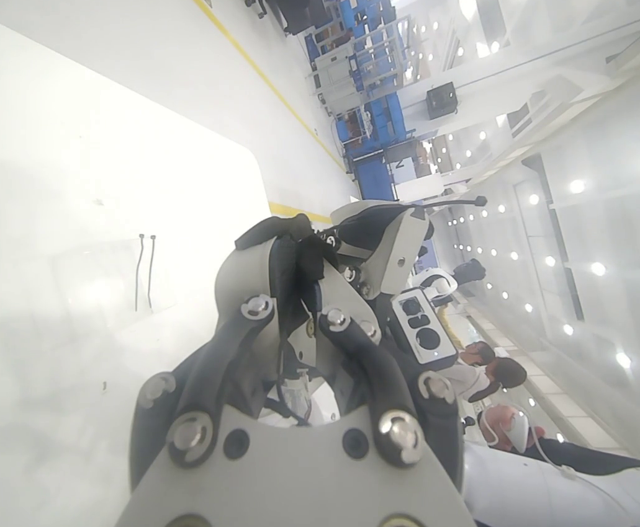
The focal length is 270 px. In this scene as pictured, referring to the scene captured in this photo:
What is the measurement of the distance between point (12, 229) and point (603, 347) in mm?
7202

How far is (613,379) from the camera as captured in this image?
5.08 metres

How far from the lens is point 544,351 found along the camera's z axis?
20.337 ft

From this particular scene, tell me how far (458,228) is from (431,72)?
352.0cm

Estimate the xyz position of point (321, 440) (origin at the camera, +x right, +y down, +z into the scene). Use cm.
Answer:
(0.0, 3.9, 6.5)

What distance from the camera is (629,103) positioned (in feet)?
13.31

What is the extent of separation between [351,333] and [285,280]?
1.60 inches

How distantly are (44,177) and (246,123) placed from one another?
2273mm

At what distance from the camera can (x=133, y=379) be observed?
0.32 meters

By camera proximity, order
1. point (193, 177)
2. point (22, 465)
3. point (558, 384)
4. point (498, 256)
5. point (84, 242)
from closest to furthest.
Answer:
1. point (22, 465)
2. point (84, 242)
3. point (193, 177)
4. point (558, 384)
5. point (498, 256)

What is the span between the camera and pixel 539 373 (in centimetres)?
606.1

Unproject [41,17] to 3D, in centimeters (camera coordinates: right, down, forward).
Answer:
(-100.4, -88.8, 87.6)

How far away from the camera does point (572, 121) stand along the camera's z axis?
15.667ft

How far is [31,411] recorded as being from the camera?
231 millimetres

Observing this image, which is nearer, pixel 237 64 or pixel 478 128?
pixel 237 64

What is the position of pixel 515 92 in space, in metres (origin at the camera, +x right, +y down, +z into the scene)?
(3.320, -2.955, 4.776)

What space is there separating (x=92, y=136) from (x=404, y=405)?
44.4cm

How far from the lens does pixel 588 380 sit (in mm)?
5346

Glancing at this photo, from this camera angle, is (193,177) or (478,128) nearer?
(193,177)

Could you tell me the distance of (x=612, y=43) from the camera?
4166 mm

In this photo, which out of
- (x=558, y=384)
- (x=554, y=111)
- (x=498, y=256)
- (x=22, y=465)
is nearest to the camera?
(x=22, y=465)

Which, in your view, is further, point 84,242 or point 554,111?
point 554,111

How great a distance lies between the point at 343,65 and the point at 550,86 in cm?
342.5
